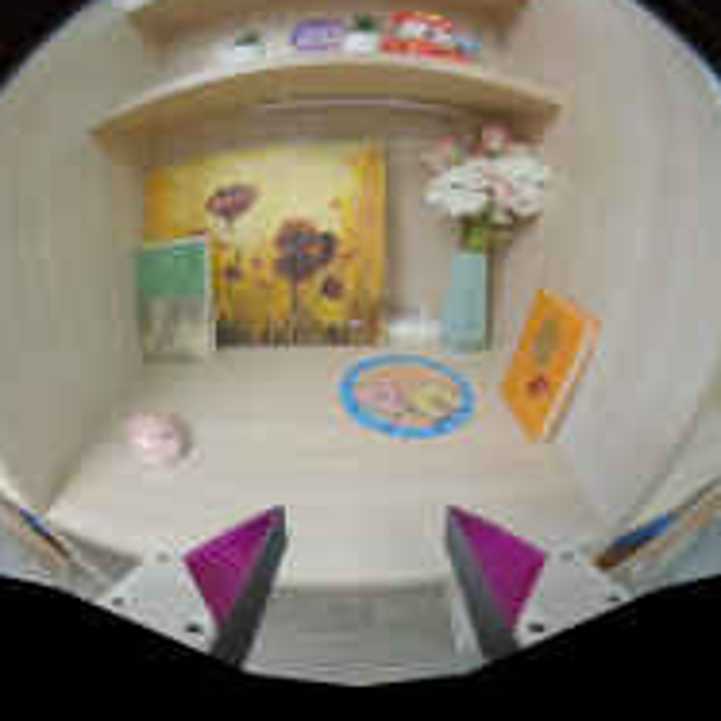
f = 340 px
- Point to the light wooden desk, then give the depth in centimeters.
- 314,491, 37.0cm
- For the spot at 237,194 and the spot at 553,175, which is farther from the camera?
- the spot at 237,194
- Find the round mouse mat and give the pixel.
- 406,395
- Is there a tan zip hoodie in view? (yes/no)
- no
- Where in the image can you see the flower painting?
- 298,244
